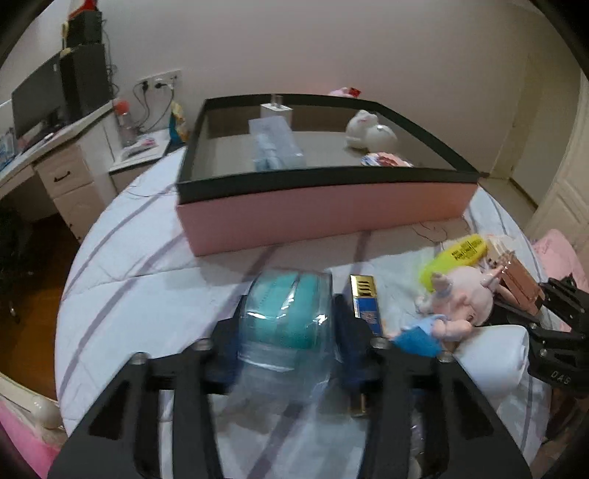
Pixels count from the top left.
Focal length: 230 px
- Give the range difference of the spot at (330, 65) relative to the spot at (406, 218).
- The depth gap between the spot at (406, 218) and the farther spot at (330, 65) is 814mm.
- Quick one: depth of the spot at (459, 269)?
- The spot at (459, 269) lies at roughly 102mm from the camera.
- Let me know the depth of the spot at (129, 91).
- In this image, the depth of the spot at (129, 91) is roughly 778mm.
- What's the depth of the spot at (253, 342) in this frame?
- Seen from the camera, the spot at (253, 342) lies at a depth of 82mm.
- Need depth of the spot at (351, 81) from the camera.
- In this image, the depth of the spot at (351, 81) is roughly 1090mm.
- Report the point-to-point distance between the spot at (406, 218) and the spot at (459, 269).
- The 3D distance between the spot at (406, 218) and the spot at (459, 269) comes to 82mm.
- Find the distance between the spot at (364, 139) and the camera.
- From where the picture was taken, the spot at (364, 139) is about 251mm away.
